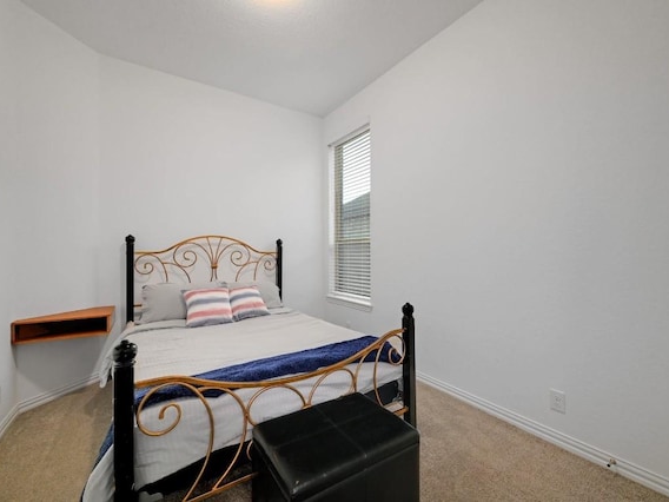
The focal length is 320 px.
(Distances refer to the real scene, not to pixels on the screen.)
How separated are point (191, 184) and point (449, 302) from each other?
9.14ft

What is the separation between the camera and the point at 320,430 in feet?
4.04

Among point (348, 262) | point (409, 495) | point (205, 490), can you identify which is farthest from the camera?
point (348, 262)

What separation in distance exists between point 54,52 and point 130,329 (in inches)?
90.2

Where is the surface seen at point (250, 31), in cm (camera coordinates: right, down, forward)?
(-67, -177, 258)

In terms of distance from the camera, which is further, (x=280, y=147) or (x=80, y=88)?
(x=280, y=147)

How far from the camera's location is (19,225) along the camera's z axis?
238cm

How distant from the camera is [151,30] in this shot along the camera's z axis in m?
2.60

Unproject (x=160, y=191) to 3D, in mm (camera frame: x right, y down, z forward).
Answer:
(-1716, -589, 3222)

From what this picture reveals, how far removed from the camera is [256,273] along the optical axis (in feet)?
12.3

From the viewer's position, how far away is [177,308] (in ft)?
9.33

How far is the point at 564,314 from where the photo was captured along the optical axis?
5.98ft

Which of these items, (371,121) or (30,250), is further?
(371,121)

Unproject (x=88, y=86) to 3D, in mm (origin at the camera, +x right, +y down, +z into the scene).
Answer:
(-2152, -1444, 2880)

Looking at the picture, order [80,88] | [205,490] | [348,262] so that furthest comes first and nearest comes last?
[348,262]
[80,88]
[205,490]

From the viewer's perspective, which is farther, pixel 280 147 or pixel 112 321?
pixel 280 147

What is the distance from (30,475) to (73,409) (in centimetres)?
79

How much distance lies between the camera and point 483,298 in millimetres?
2287

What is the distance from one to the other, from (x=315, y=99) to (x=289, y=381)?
328 centimetres

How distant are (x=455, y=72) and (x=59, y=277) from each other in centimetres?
357

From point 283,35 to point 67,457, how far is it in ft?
10.6

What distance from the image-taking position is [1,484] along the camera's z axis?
1.66 meters

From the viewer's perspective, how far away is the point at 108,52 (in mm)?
2930
